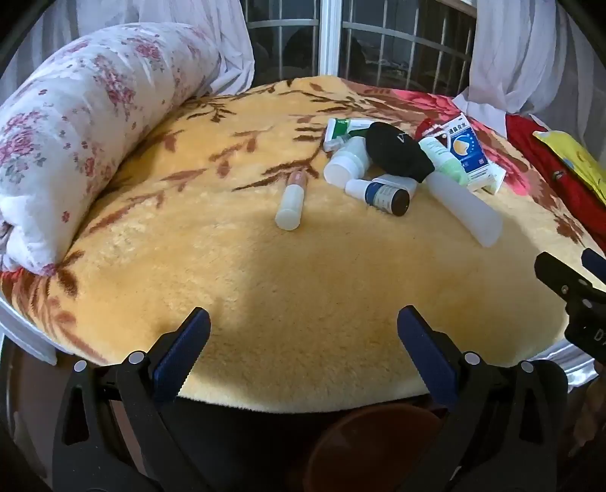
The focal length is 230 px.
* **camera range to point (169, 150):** 29.2 centimeters
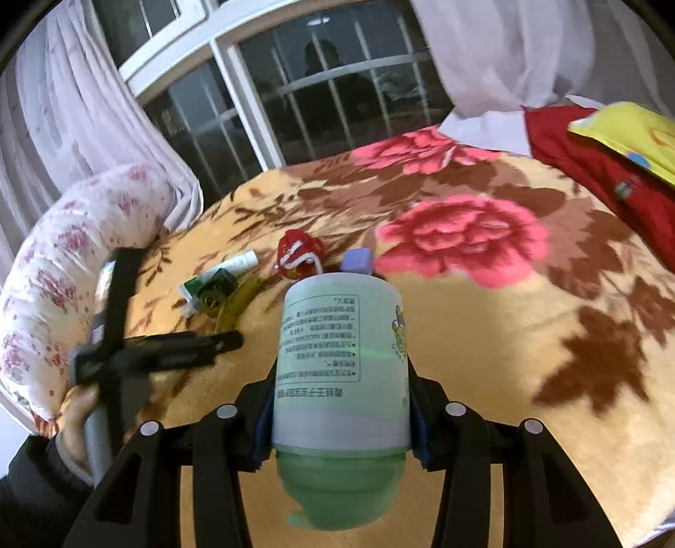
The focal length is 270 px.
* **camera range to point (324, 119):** 63.7 centimeters
